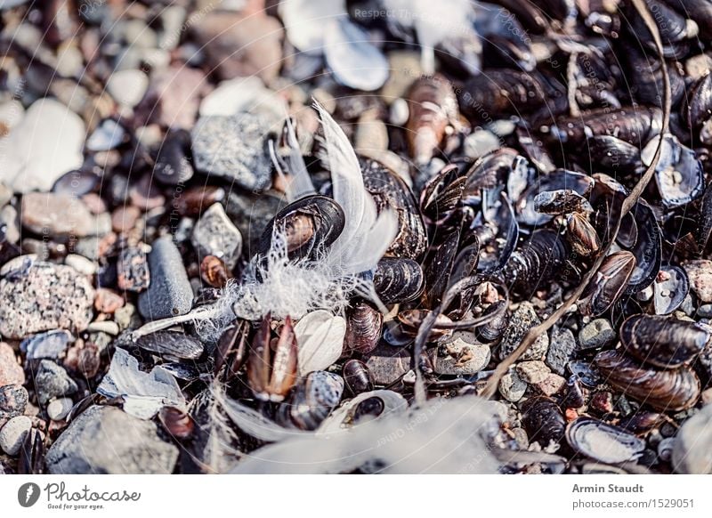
Roughly how far is the open mussel shell at (649, 382) from point (682, 102) in the actual scene? Measure in cm. Format: JSON
Answer: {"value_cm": 11.3}
please estimate depth for the open mussel shell at (649, 382)
Measure in cm. Format: JSON
Answer: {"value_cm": 30.6}
Between point (466, 20) and the pebble at (121, 441), how far is it? Measure in cm. Format: JSON
Answer: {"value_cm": 21.5}
How far is point (395, 346) from point (231, 252)? Measure in cm. Format: JSON
Answer: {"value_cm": 7.4}
Camera-to-point (466, 20) range? Measure in cm. Format: JSON
Answer: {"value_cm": 34.6}
What depth does the camera see the pebble at (121, 441) at? Measure in cm. Format: JSON
Answer: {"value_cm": 31.2}
